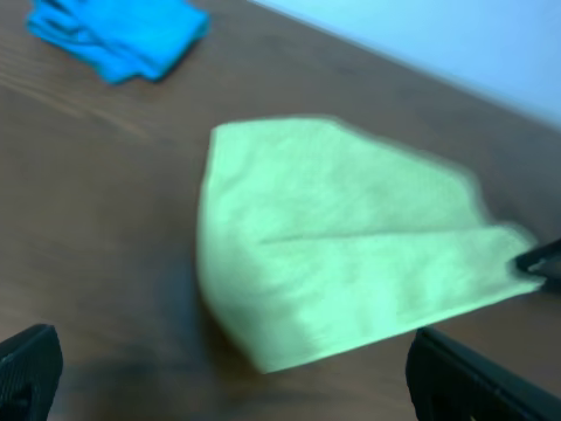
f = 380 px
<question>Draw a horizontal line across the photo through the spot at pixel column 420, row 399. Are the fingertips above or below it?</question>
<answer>The fingertips appear above the spot at pixel column 420, row 399 in the photo.</answer>
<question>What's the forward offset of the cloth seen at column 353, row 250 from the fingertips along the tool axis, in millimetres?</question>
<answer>Close to 201 millimetres.</answer>
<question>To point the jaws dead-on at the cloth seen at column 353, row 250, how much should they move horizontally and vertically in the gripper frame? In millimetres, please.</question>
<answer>It's 103 millimetres to the right and 98 millimetres down in the gripper's frame.</answer>
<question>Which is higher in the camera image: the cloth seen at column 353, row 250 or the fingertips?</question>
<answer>The cloth seen at column 353, row 250 is higher in the camera image.</answer>
